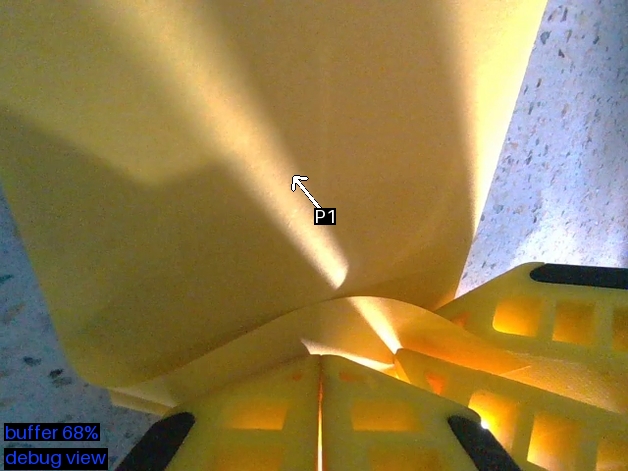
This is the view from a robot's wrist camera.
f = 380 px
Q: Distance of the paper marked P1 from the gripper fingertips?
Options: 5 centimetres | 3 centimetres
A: 5 centimetres
